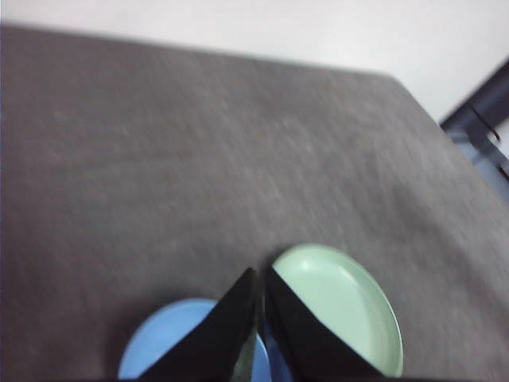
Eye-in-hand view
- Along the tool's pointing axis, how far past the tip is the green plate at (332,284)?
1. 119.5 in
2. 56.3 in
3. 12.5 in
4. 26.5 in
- 3. 12.5 in
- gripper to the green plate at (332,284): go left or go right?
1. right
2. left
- 1. right
